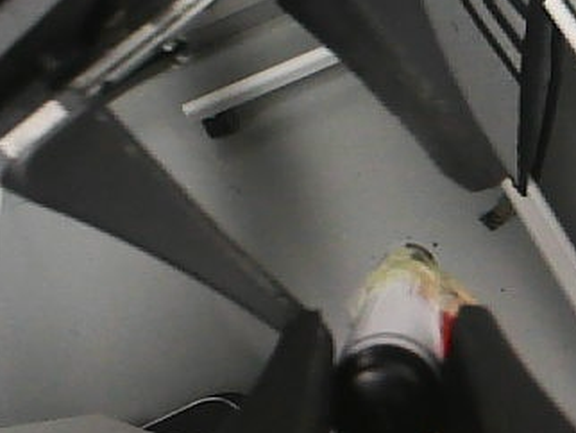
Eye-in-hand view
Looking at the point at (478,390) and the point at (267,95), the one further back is the point at (267,95).
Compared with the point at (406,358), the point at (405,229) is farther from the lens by 1143mm.
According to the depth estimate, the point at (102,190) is 168mm from the camera.
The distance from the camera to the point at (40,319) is 1323mm.
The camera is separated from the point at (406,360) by 108mm.
